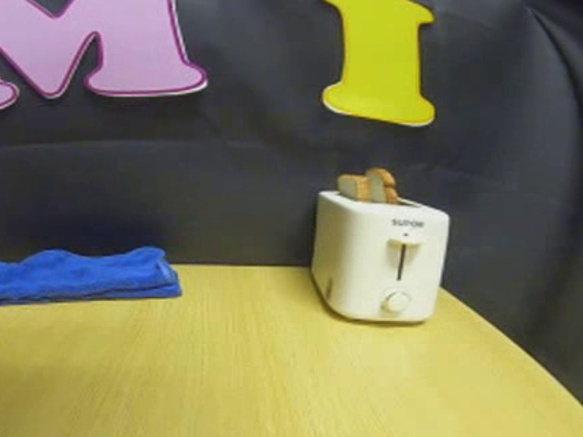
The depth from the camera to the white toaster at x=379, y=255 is 49 centimeters.
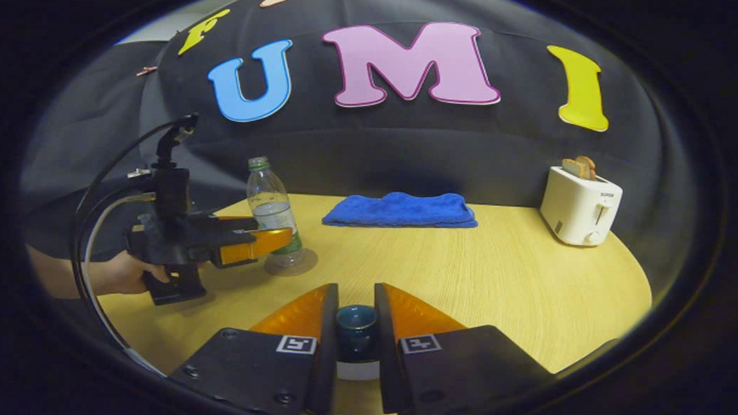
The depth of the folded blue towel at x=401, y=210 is 54 centimeters.
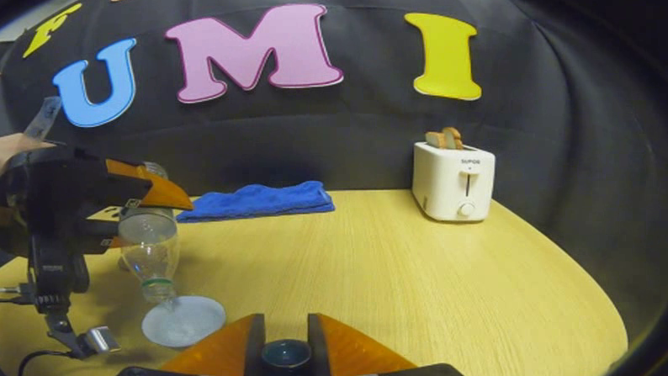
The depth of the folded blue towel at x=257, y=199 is 62 centimeters.
